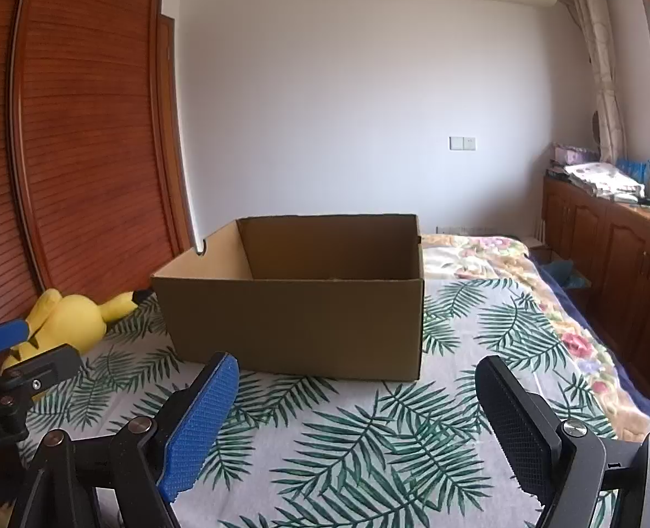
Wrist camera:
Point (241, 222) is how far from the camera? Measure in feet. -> 1.8 ft
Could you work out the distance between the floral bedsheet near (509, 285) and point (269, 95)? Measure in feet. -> 6.6 ft
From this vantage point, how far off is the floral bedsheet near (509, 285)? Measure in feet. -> 1.6 ft
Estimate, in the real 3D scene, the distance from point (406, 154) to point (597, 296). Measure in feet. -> 4.6 ft
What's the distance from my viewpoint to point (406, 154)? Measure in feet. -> 6.6 ft
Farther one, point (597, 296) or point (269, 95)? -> Point (269, 95)
